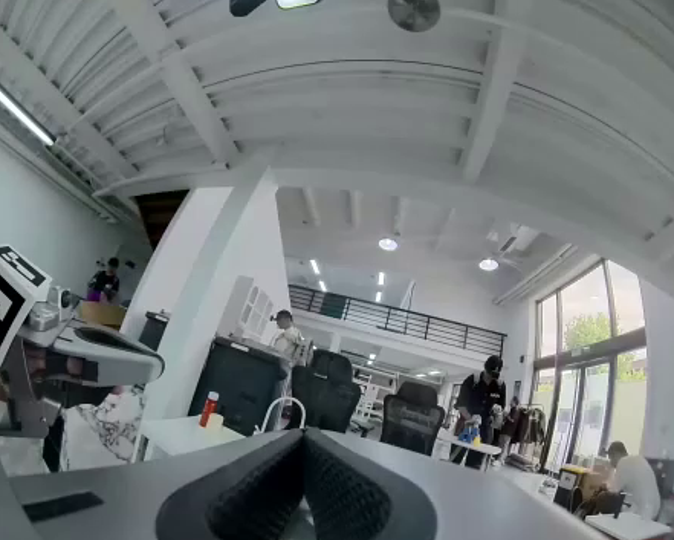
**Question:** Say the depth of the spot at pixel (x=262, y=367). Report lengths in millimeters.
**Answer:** I'd say 1362 mm.

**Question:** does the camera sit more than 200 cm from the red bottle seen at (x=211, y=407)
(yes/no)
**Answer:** No

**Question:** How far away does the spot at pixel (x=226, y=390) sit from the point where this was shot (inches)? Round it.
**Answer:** Maybe 50 in.

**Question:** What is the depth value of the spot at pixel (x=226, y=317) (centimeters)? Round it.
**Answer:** Roughly 264 cm from the viewpoint.

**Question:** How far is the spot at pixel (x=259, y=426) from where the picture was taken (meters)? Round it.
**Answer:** The depth is 1.20 m.

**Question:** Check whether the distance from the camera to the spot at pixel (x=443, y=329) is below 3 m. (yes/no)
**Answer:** No

